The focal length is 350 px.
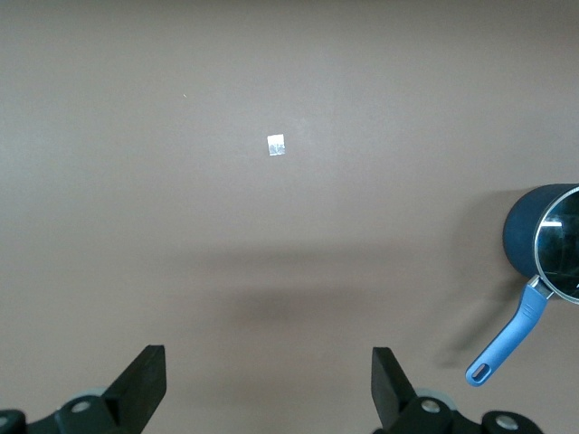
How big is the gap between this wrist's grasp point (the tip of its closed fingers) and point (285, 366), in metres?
0.457

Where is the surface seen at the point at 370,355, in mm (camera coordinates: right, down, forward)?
(129, 223, 578)

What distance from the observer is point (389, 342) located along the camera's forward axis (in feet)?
1.886

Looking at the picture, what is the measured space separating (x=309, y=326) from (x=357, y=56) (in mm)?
430

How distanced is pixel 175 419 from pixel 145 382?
56.8 cm

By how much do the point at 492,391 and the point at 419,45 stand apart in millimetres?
571

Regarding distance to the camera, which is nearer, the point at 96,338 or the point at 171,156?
the point at 171,156

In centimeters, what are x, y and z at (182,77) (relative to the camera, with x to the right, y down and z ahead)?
(-16.8, -22.0, 53.4)

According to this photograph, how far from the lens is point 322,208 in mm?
552

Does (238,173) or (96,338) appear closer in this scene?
(238,173)

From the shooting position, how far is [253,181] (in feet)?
1.802

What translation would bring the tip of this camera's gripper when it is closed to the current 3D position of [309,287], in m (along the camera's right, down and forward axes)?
(0.039, 0.046, 0.403)

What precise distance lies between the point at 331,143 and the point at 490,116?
0.807 feet

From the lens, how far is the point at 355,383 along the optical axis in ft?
1.917

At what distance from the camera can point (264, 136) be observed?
1.777 feet

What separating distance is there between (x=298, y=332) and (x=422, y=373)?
219 mm

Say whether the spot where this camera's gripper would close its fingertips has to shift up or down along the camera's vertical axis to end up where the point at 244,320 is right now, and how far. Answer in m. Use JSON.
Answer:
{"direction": "down", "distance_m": 0.101}

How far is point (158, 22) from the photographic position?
1.725 feet

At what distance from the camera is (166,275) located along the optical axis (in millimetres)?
570

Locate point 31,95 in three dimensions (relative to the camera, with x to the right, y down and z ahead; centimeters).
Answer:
(-40.7, -19.6, 54.2)

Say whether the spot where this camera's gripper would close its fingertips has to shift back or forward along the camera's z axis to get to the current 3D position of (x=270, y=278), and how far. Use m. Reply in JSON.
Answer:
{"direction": "forward", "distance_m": 0.402}

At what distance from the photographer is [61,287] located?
57.7cm

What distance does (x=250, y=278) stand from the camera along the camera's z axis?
567mm

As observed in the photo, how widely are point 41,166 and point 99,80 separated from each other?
167 millimetres
